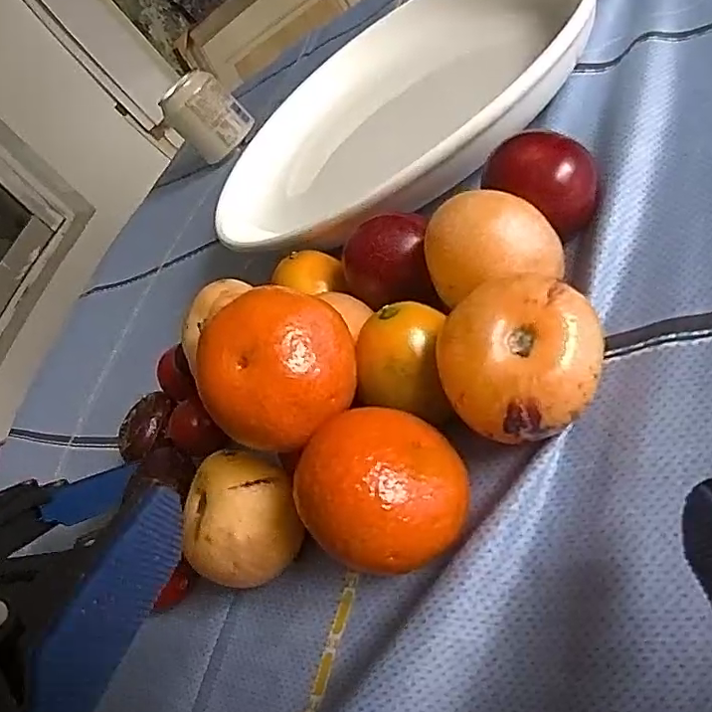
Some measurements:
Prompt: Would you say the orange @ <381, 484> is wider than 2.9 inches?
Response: no

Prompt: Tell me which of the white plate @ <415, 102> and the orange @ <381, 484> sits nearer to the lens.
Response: The orange is the nearer one.

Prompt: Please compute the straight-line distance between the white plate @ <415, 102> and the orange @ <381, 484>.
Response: Just about 0.279 metres.

